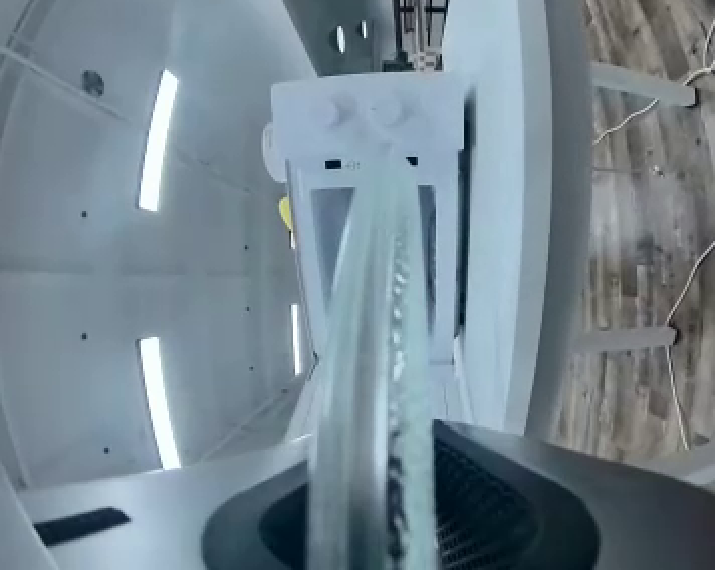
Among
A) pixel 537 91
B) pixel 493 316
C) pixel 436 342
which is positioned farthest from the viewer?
pixel 436 342

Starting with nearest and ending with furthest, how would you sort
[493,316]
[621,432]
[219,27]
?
[493,316], [621,432], [219,27]

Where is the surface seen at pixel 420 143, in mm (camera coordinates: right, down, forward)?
(73, -173, 341)

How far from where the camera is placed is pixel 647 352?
2.412 ft

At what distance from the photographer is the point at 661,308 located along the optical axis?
682mm

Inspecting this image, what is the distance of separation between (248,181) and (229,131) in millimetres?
894

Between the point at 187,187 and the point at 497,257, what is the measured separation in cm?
425.8

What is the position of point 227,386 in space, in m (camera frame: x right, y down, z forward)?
(-1.998, 1.531, 4.425)

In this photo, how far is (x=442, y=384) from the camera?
0.44 meters

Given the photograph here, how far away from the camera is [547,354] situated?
0.23 metres

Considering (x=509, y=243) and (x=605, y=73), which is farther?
(x=605, y=73)

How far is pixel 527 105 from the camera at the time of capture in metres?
0.17

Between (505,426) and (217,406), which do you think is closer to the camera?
(505,426)

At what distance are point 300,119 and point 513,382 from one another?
0.37 meters

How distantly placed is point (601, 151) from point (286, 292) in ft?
18.27

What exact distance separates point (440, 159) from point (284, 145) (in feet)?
0.67

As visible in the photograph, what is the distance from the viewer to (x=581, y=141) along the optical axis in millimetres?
172

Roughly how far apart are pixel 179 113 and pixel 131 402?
3.19m

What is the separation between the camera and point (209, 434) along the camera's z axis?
3904mm

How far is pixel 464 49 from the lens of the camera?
0.34m

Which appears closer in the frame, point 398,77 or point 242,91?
point 398,77

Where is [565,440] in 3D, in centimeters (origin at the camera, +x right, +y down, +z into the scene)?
(109.0, 85.3, 128.7)

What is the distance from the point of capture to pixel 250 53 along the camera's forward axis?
3400mm
